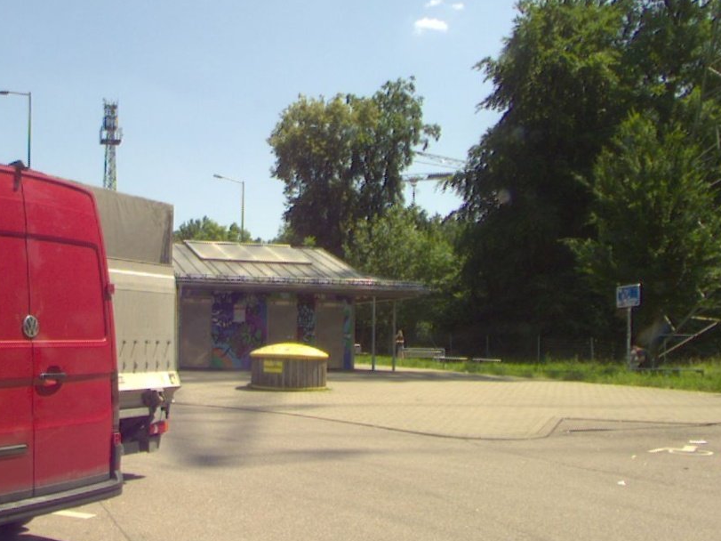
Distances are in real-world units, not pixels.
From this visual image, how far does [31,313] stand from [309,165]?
193 ft

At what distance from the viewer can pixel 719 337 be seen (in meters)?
56.9

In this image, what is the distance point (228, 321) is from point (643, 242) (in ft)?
50.0

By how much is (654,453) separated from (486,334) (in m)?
48.1

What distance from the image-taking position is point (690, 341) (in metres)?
52.6

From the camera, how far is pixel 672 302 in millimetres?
36683

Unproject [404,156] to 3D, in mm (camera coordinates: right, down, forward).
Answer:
(2908, -7888, 65976)

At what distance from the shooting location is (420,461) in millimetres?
10857

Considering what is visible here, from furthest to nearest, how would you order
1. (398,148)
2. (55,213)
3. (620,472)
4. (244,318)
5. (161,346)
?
(398,148) → (244,318) → (620,472) → (161,346) → (55,213)

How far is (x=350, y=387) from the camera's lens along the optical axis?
22.8m

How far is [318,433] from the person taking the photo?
532 inches

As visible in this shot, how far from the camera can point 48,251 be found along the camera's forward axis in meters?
5.47

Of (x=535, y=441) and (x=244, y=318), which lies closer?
(x=535, y=441)

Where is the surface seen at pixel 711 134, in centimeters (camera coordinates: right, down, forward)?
(1927, -722, 5530)

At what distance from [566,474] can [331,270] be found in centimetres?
2128

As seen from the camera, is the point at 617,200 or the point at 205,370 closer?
the point at 205,370

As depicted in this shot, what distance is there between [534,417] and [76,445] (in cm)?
1244

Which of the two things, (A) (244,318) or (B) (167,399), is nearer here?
(B) (167,399)

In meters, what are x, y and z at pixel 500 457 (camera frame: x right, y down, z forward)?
(1.69, 2.26, 11.41)

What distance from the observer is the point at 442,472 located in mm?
9995

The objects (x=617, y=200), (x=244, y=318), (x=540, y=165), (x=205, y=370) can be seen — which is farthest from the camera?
(x=540, y=165)

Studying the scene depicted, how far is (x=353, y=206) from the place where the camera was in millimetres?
65058

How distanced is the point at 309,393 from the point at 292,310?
10.0 meters
